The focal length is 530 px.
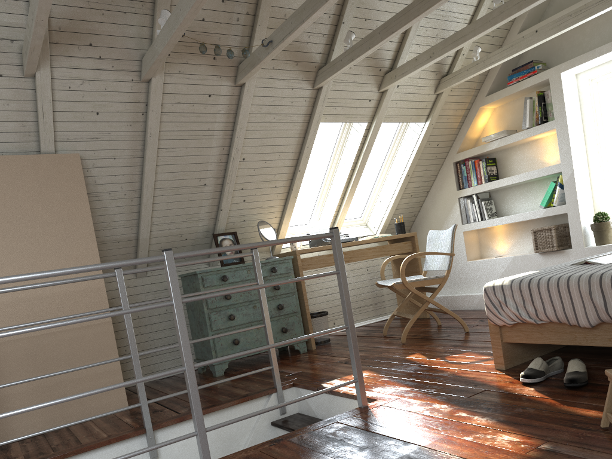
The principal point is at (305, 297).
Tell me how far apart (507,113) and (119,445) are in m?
4.07

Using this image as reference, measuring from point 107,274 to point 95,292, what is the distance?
0.57 meters

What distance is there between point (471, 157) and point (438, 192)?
1.52ft

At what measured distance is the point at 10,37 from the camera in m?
2.56

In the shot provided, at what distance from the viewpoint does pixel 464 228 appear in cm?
494

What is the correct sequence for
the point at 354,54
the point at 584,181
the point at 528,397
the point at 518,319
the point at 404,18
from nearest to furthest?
1. the point at 528,397
2. the point at 518,319
3. the point at 404,18
4. the point at 354,54
5. the point at 584,181

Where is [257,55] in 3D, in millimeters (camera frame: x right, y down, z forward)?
(-283, -1408, 3052)

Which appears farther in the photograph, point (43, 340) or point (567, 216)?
point (567, 216)

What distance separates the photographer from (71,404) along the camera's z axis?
9.84ft

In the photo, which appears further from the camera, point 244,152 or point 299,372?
point 244,152

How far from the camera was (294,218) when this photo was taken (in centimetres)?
489

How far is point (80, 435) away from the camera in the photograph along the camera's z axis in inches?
108

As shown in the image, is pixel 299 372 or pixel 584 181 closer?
pixel 299 372

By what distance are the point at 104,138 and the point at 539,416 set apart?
2.78m

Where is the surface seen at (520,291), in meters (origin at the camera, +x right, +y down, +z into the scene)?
(0.98, -0.03, 2.40)

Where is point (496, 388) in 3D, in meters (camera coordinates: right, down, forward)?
(0.84, 0.40, 2.32)

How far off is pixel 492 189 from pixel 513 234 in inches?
17.7

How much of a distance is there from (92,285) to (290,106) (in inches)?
70.9

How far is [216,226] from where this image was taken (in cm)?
409

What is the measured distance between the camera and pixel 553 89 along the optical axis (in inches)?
158

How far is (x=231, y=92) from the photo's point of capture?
3362mm

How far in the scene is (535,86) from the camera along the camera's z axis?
13.7 feet

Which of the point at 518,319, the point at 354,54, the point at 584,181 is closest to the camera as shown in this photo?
the point at 518,319
